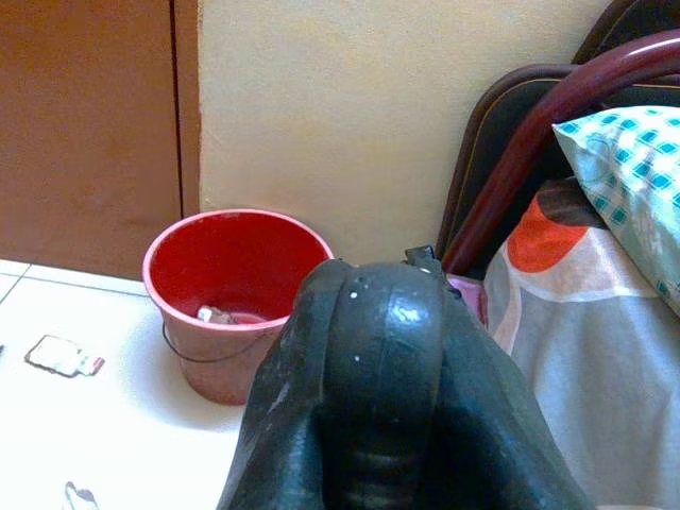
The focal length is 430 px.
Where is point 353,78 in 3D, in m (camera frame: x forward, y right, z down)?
(0.638, 0.016, -0.248)

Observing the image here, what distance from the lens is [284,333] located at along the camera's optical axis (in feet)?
0.24

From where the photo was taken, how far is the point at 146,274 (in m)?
0.66

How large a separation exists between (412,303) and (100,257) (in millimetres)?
1009

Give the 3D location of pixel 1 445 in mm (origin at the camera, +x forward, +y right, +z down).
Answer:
(698, -551, 322)

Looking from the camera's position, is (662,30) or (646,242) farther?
(662,30)

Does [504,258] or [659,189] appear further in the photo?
[504,258]

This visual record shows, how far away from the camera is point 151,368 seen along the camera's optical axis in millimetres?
843

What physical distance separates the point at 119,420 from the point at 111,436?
2.9 cm

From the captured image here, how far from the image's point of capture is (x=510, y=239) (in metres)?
0.60

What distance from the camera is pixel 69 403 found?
76.6 cm

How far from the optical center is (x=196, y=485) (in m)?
0.71

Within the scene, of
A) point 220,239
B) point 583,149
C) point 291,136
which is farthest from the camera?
point 220,239

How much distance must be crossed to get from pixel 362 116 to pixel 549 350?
425 mm

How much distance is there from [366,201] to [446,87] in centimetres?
23.8

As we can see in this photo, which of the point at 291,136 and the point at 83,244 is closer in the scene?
the point at 291,136

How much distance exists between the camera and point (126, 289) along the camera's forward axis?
3.132 ft

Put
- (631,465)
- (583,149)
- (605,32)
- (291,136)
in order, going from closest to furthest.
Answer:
(631,465), (583,149), (605,32), (291,136)

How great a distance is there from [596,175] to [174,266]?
646mm

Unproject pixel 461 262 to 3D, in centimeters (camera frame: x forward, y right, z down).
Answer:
(70.2, 19.2, 2.6)

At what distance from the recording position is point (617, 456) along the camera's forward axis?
37.1cm

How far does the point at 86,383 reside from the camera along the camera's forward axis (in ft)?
2.61

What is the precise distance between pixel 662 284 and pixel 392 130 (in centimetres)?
42.6
